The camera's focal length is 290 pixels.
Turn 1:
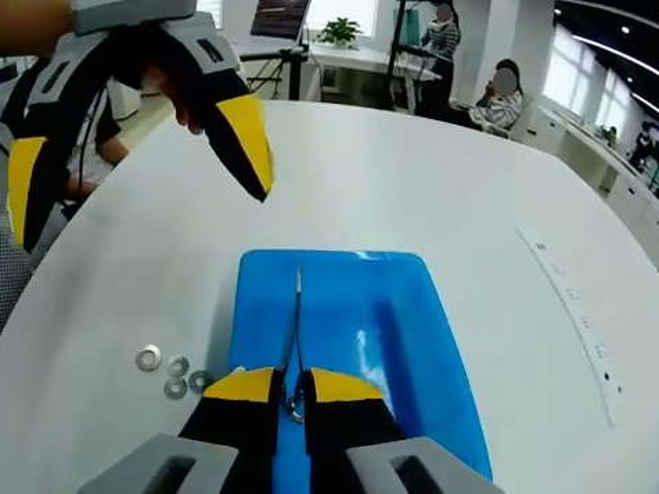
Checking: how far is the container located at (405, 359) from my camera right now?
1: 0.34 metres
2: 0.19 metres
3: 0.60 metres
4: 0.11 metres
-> 2
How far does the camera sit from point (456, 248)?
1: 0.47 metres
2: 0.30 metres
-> 2
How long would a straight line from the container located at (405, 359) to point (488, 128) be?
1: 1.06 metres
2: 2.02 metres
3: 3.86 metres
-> 2
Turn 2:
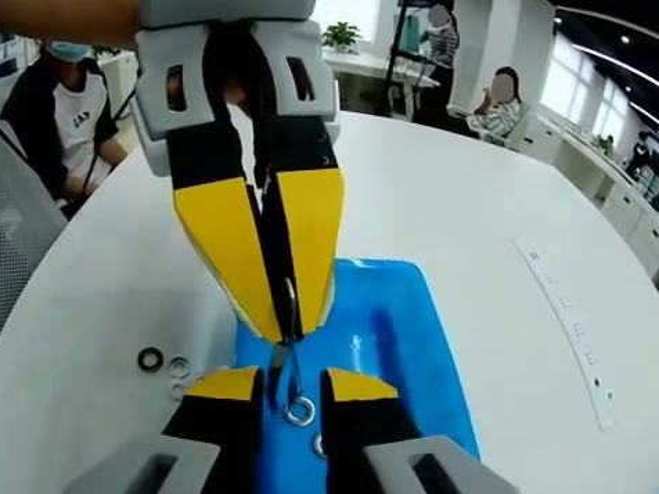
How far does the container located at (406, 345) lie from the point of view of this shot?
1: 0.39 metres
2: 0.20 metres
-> 2
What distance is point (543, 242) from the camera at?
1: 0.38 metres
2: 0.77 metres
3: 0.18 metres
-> 1
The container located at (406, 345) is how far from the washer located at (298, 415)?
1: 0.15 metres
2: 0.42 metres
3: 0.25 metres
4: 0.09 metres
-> 4
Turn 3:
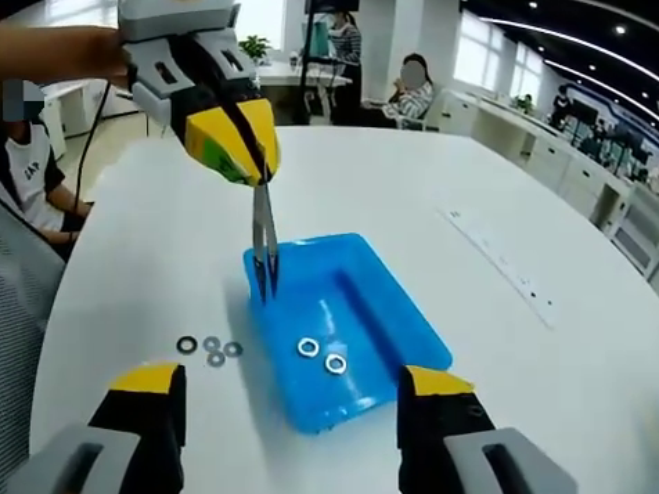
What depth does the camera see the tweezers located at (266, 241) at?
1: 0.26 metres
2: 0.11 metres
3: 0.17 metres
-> 3
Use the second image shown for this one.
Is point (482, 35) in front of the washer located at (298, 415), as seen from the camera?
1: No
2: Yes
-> 1
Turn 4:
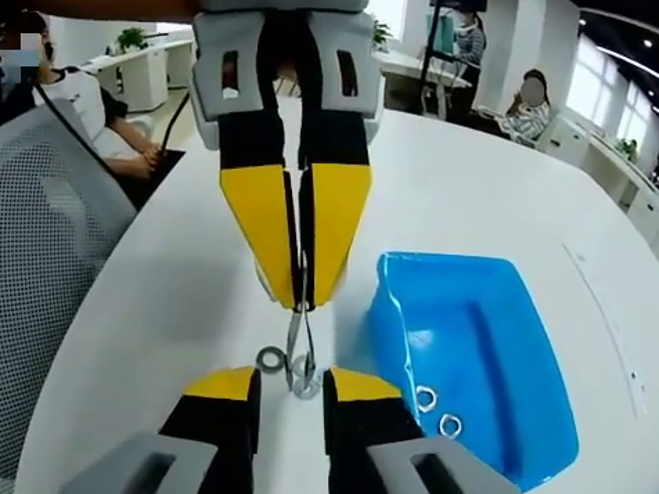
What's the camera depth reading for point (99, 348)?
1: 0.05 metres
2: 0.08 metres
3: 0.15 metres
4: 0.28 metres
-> 3
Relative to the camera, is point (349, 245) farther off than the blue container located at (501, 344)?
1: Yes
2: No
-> 2
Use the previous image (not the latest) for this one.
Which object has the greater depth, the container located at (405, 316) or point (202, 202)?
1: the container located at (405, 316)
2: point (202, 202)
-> 2
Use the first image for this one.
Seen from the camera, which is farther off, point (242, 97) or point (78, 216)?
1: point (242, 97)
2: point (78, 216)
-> 2
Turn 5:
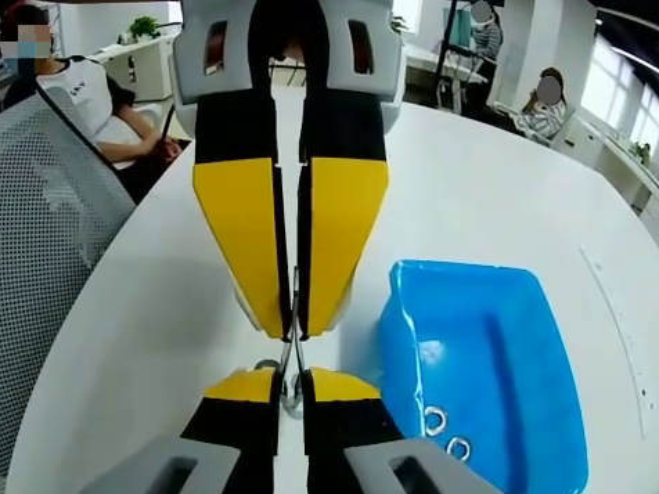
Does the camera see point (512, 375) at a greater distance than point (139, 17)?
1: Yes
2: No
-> 2
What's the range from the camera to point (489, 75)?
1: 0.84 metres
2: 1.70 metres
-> 2
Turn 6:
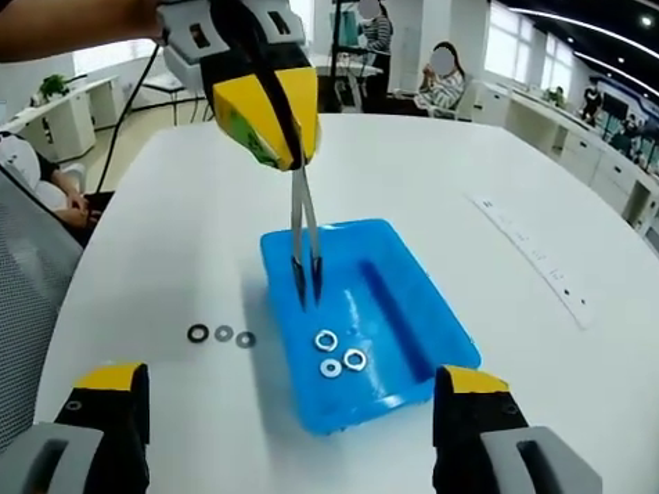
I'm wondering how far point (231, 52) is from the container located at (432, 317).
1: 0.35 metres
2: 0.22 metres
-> 2
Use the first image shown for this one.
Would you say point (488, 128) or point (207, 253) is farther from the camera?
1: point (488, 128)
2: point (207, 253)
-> 1
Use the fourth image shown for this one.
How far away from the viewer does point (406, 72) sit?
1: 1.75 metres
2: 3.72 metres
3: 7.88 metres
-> 1
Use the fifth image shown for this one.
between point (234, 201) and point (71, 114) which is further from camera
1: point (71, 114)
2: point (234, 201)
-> 1
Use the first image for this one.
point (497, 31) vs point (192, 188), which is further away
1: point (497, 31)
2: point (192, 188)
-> 1
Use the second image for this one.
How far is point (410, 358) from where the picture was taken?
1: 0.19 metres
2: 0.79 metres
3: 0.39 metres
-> 1
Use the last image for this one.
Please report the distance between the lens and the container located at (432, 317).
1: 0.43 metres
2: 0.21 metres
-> 2
